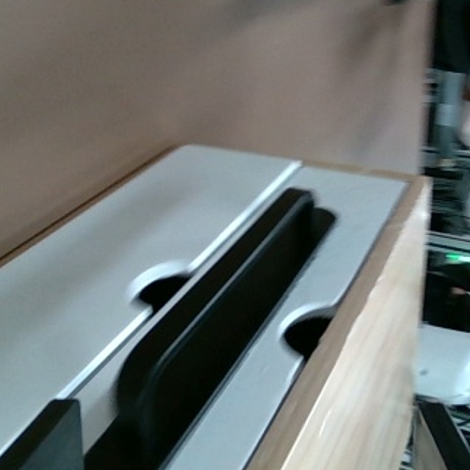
Q1. Need to know: does aligning with the handle at <210, 340> require a leftward move of the jaws? True or false?
A1. True

Q2. How far ahead of the fingertips, in the direction they point, is the handle at <210, 340>?
A2. Still 6.6 cm.

